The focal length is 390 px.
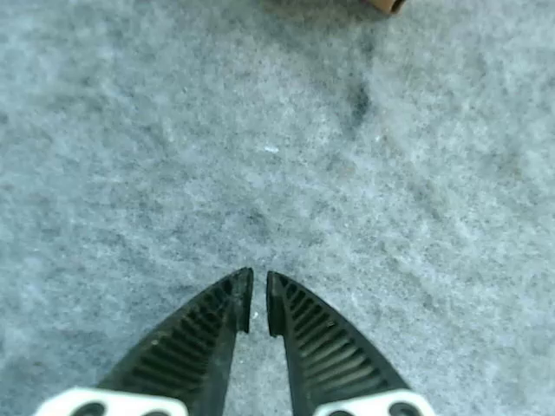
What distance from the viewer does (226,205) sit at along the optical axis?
0.133 m

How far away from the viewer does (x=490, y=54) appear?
0.153m

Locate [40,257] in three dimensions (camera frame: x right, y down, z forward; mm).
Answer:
(-77, 15, 123)

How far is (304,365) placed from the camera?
3.34 inches

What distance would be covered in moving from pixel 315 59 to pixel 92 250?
0.101m

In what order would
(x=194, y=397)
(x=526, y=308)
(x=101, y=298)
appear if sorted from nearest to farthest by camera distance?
(x=194, y=397)
(x=101, y=298)
(x=526, y=308)

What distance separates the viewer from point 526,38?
0.156 meters

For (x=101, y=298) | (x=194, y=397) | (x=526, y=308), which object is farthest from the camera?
(x=526, y=308)

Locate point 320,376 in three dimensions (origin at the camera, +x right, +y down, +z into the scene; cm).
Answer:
(0.7, 3.5, 8.2)

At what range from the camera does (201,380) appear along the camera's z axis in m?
0.081

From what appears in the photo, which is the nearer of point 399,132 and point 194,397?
point 194,397

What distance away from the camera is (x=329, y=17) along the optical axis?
0.476 ft

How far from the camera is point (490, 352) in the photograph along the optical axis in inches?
5.57

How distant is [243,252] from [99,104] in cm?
6.8

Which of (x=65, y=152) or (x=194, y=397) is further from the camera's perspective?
(x=65, y=152)

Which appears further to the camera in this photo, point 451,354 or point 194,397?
point 451,354

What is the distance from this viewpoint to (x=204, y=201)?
132mm

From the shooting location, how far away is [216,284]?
0.365 ft

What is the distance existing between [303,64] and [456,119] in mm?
61

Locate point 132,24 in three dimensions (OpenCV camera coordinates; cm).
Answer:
(-5.3, -6.3, 13.4)

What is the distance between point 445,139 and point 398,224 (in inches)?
1.48

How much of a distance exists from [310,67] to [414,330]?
0.332 ft

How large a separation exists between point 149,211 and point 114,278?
0.024 meters
